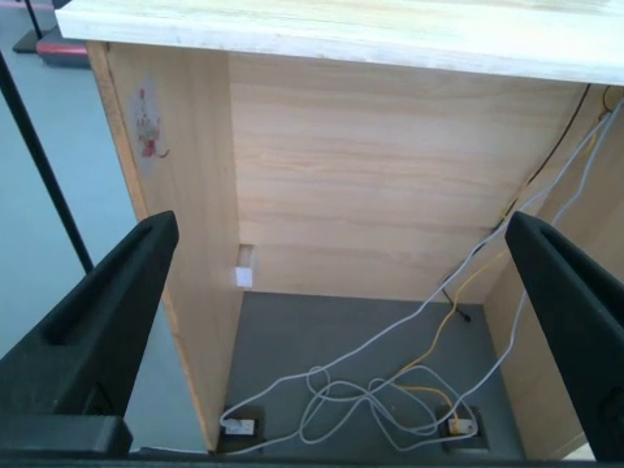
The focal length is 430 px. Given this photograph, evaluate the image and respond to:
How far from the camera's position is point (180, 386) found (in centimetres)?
113.5

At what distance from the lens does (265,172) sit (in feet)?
3.412

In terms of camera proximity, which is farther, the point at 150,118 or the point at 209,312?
the point at 209,312

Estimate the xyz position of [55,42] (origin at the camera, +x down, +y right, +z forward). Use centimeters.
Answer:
(-99.7, -133.3, 233.3)

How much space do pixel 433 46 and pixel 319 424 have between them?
102.0 centimetres

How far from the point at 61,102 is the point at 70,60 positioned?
0.348 metres

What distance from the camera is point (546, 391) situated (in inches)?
41.19

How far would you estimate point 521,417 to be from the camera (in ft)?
3.720

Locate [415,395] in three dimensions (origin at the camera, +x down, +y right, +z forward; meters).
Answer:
(0.435, 0.279, 1.179)

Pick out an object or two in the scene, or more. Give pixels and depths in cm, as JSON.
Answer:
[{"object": "black pole", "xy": [31, 143], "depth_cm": 80.1}]

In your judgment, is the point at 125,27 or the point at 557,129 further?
the point at 557,129

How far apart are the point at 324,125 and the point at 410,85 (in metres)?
0.192

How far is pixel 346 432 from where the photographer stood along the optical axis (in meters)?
1.112

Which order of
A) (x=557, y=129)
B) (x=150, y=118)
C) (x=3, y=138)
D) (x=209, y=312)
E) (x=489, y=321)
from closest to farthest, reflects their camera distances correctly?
(x=150, y=118) → (x=209, y=312) → (x=557, y=129) → (x=489, y=321) → (x=3, y=138)

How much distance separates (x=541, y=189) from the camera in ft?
3.463

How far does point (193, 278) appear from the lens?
67.8 centimetres

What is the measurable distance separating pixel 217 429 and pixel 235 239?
459 mm

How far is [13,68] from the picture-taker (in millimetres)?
2229
